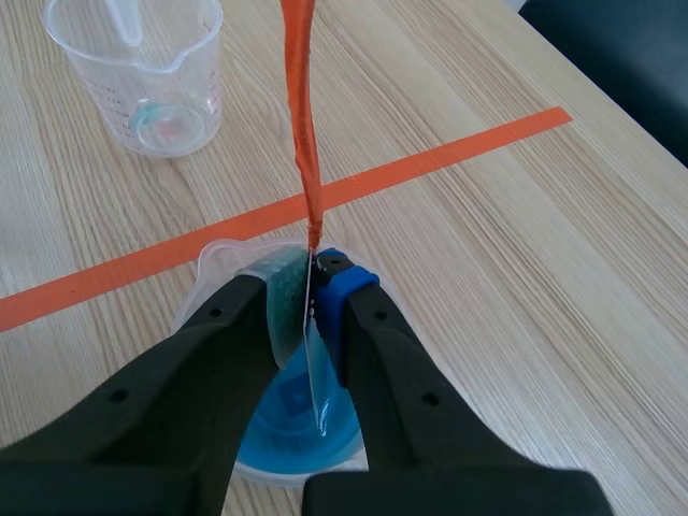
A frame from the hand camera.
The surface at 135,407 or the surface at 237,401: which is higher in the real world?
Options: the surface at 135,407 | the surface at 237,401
the surface at 135,407
